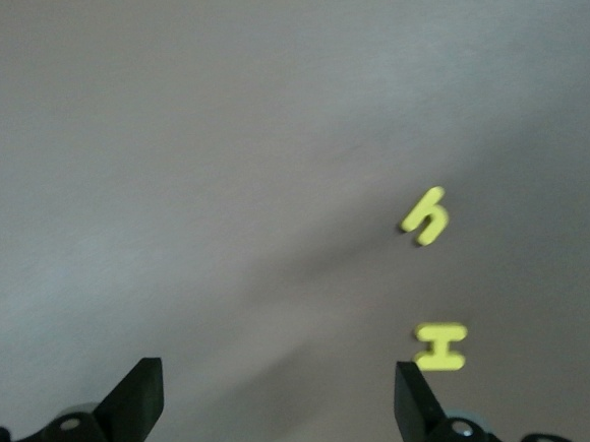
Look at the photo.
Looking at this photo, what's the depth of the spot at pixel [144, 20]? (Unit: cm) Roughly 24.6 cm.
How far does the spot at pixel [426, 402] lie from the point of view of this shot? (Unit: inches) Roughly 4.6 in.
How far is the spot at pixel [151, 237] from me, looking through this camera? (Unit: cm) Roughly 25.4 cm.
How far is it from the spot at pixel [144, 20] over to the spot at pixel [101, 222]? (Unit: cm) Roughly 12.8 cm.
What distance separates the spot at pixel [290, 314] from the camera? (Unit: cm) Roughly 26.1 cm.
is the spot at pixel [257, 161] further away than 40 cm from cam No.
